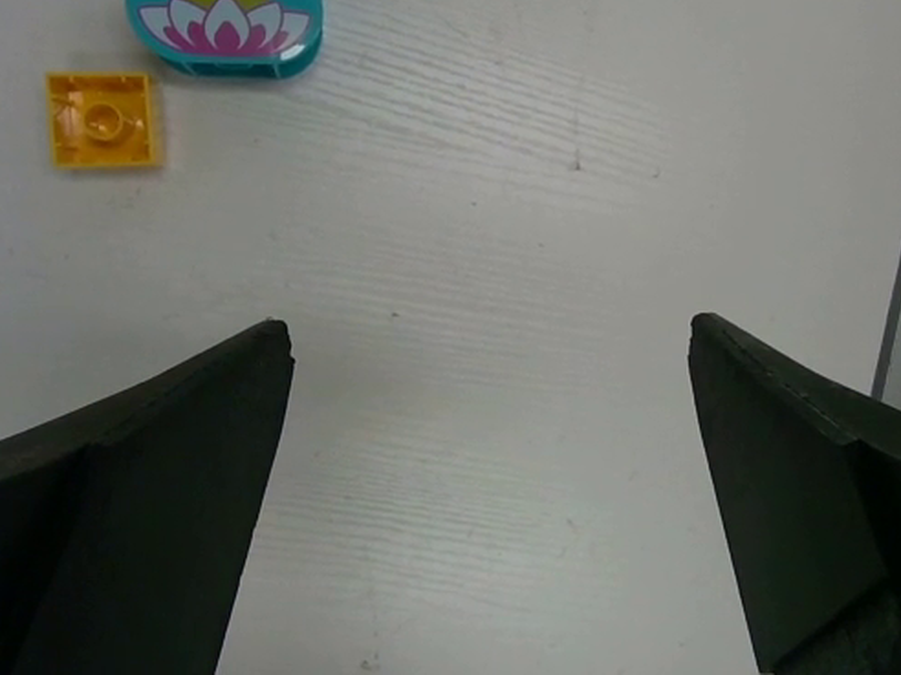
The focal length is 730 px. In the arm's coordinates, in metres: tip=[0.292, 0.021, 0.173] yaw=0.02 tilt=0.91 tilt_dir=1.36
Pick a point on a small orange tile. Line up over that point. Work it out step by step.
Small orange tile: at (105, 127)
Spot straight below the gripper: (403, 289)
Error right in the picture ≈ -0.104 m
Error up in the picture ≈ 0.061 m
Picture right, in the arm's axes = (cos(yaw), sin(yaw)) = (cos(0.02), sin(0.02)) = (1.000, 0.020)
Picture up, in the arm's axes = (-sin(yaw), cos(yaw)) = (-0.020, 1.000)
Move = error right × picture right + error up × picture up = -0.104 × (1.000, 0.020) + 0.061 × (-0.020, 1.000) = (-0.105, 0.059) m
Goal = tip + move = (0.292, 0.021) + (-0.105, 0.059) = (0.187, 0.080) m
Distance to move = √((-0.105)² + 0.059²) = 0.120 m
Lined up before the move (within 0.02 m)? 0.120 ≥ 0.02, so no
